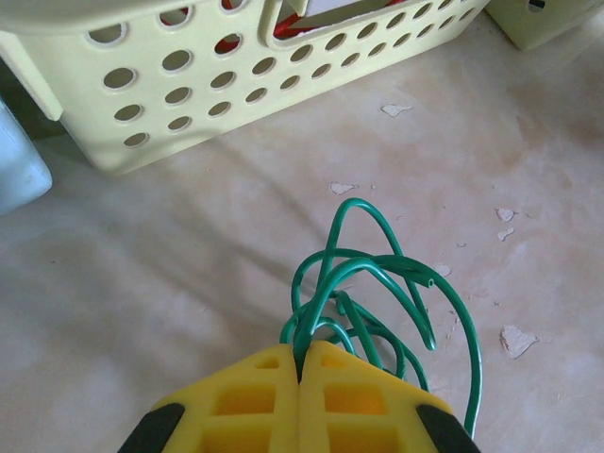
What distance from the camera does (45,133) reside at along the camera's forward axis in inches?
5.24

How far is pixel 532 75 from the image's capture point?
8.20 inches

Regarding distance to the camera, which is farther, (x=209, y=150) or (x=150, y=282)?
(x=209, y=150)

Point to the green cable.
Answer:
(377, 274)

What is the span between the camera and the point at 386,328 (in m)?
0.136

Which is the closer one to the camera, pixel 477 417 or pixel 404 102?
pixel 477 417

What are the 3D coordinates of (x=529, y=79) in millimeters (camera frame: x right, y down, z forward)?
(132, -84, 207)

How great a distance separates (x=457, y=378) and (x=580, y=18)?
8.53 inches

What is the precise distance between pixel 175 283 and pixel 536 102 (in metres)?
0.209

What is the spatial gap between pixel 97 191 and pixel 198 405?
0.097 metres

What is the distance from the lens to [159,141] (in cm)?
12.7

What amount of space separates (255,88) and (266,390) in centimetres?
9.8

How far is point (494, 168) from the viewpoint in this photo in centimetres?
18.0

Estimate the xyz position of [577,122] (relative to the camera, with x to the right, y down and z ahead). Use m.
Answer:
(0.157, -0.060, 0.205)

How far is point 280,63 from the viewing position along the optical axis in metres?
0.122

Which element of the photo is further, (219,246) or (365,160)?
(365,160)

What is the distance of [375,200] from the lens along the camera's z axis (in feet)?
0.519

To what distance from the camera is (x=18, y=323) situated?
113 millimetres
